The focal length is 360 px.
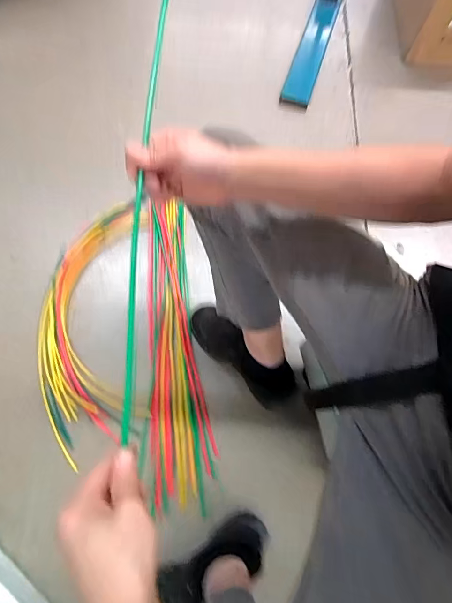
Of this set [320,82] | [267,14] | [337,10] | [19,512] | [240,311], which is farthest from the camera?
[267,14]

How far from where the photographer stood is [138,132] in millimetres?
1190

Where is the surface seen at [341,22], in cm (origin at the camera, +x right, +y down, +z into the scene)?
(36.5, -88.2, 115.1)

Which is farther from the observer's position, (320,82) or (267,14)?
(267,14)

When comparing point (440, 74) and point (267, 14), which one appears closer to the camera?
point (440, 74)

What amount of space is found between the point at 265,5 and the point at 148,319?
4.339 feet

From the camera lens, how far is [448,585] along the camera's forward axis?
359 mm

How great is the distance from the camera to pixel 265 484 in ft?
2.390

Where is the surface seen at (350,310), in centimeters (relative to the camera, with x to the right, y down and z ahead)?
(16.1, 1.1, 47.0)

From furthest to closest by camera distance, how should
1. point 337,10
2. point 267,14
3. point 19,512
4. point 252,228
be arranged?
1. point 267,14
2. point 337,10
3. point 19,512
4. point 252,228

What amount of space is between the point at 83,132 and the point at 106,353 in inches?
28.67

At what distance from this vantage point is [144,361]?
79.4 centimetres

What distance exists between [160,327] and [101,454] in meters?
0.307

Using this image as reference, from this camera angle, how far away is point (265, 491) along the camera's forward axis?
0.717 meters

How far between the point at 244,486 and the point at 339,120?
0.968m

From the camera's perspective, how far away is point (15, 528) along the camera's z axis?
0.679 m

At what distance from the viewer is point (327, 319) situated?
0.475 m

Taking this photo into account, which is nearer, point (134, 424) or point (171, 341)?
point (134, 424)

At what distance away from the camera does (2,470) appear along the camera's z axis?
30.02 inches

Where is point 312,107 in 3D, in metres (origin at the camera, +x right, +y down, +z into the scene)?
(0.243, -0.545, 1.025)

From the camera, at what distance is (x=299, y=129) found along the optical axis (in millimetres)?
1019

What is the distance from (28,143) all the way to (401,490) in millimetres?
1178

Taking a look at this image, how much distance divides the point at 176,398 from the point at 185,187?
52.4 cm
